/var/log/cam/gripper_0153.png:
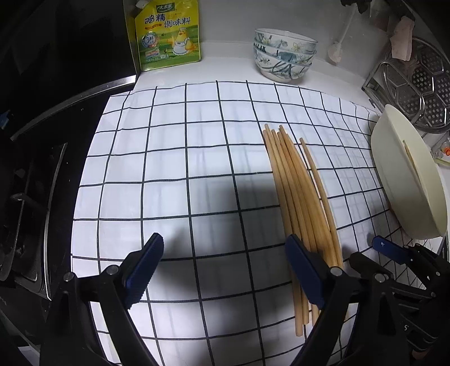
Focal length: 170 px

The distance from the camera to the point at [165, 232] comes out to fifteen centimetres.
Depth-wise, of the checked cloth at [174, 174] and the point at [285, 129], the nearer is the checked cloth at [174, 174].
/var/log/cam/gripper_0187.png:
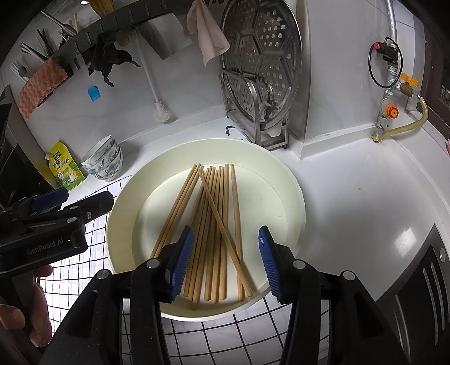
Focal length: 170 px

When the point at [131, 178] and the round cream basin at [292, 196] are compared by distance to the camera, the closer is the round cream basin at [292, 196].
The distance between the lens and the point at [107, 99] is thirty-six centimetres.
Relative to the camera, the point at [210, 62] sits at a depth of thirty-eight centimetres.
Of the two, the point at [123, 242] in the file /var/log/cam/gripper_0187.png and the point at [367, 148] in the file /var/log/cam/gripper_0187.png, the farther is the point at [367, 148] in the file /var/log/cam/gripper_0187.png.
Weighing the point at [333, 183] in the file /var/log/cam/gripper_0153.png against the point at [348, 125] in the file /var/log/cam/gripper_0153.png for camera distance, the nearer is the point at [333, 183] in the file /var/log/cam/gripper_0153.png.
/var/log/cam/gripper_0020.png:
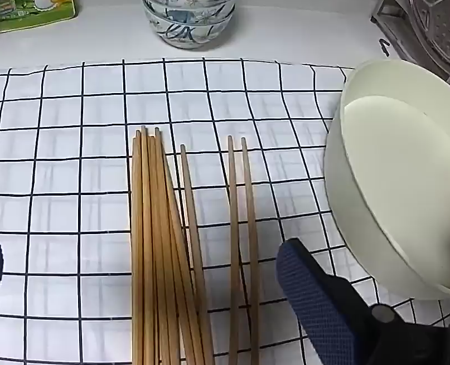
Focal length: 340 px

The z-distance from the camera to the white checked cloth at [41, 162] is thirty centimetres.
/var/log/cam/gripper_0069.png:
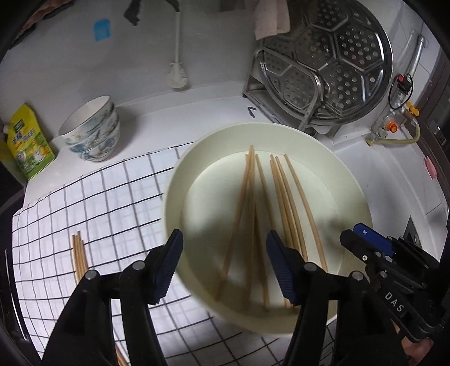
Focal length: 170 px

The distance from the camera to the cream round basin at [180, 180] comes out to twenty-one centimetres.
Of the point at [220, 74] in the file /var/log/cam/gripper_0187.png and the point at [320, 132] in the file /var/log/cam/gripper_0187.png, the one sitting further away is the point at [220, 74] in the file /var/log/cam/gripper_0187.png.
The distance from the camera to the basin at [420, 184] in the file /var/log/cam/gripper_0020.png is thirty-seven centimetres.
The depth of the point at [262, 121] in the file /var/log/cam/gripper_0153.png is twenty-two centimetres.
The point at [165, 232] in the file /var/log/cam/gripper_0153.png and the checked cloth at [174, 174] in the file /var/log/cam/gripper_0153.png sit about six centimetres from each other.
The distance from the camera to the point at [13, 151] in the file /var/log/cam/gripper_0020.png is thirty centimetres.
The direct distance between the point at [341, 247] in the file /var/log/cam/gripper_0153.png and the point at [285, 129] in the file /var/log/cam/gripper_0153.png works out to seventeen centimetres.
